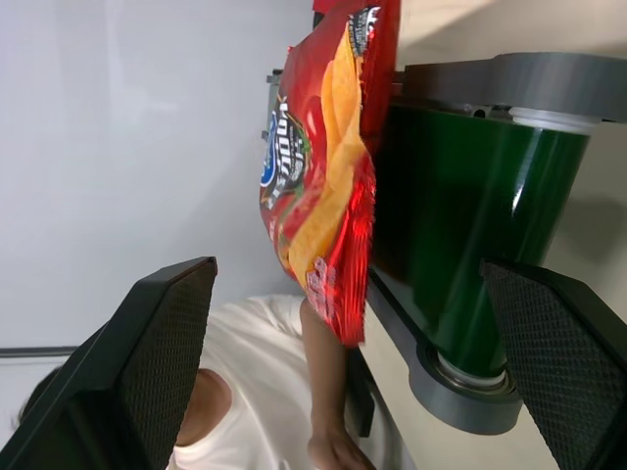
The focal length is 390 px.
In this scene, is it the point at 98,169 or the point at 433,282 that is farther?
the point at 98,169

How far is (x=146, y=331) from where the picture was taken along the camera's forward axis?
0.214ft

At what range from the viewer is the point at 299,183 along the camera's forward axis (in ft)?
0.510

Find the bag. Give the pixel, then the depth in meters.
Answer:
(329, 185), 0.121 meters

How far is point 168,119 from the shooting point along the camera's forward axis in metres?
0.846

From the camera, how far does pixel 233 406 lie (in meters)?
0.692

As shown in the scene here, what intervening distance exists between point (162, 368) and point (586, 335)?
7.4 centimetres

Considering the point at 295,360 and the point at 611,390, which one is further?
the point at 295,360

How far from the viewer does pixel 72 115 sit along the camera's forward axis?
81.5cm

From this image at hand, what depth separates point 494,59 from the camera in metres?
0.100

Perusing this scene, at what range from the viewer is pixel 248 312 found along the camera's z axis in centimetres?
83.2

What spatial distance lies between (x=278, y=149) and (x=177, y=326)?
129 mm

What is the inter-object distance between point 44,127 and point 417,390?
95.9 centimetres

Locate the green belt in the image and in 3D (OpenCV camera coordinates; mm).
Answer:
(460, 245), at (41, 3, 108)

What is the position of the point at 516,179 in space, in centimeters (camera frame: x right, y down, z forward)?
(5.0, -1.4, 9.5)

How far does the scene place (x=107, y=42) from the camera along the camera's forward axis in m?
0.786

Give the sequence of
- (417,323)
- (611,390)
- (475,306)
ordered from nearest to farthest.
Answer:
1. (611,390)
2. (475,306)
3. (417,323)

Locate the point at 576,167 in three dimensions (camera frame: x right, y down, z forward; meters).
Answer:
(0.064, -0.017, 0.094)

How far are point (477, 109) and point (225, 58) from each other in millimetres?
824
